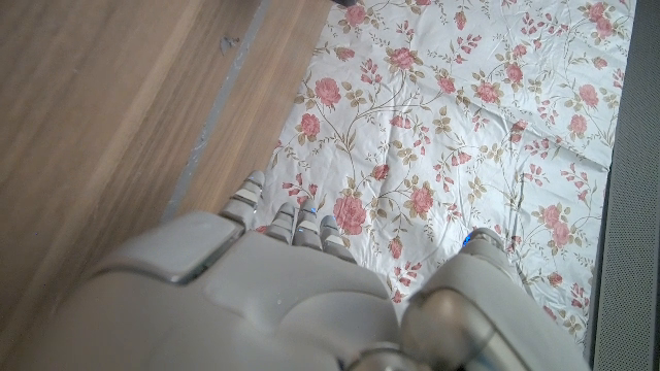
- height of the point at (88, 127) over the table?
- approx. 0 millimetres
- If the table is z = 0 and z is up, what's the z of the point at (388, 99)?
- approx. 205 millimetres
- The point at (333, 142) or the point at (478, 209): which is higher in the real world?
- the point at (478, 209)
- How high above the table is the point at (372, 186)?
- approx. 235 millimetres
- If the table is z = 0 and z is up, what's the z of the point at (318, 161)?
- approx. 96 millimetres
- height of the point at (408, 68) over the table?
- approx. 230 millimetres
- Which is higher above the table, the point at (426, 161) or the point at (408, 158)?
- the point at (426, 161)
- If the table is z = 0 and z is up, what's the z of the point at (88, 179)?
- approx. 0 millimetres
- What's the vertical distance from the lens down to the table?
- approx. 127 millimetres
